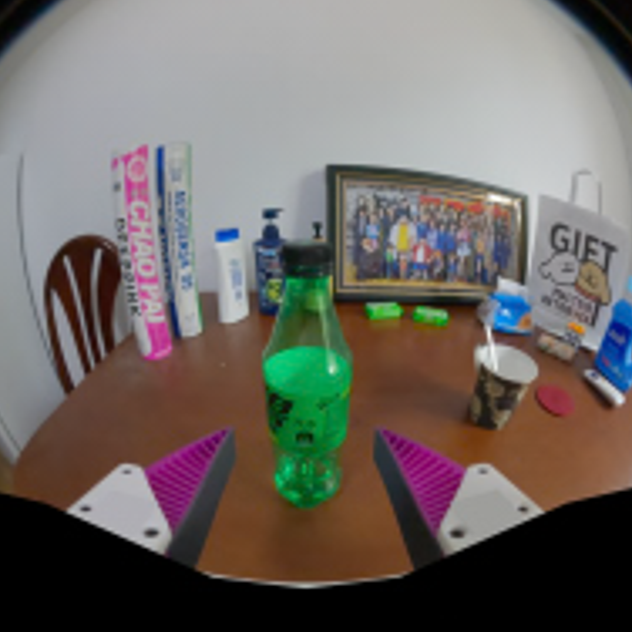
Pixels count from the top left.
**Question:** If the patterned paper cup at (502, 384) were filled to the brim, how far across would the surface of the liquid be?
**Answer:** 3.3 in.

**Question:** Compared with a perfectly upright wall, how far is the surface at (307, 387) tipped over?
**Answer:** 15°.

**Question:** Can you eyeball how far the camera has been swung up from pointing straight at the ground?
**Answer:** 66°.

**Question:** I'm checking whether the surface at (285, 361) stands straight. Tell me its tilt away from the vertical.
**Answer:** 20°.

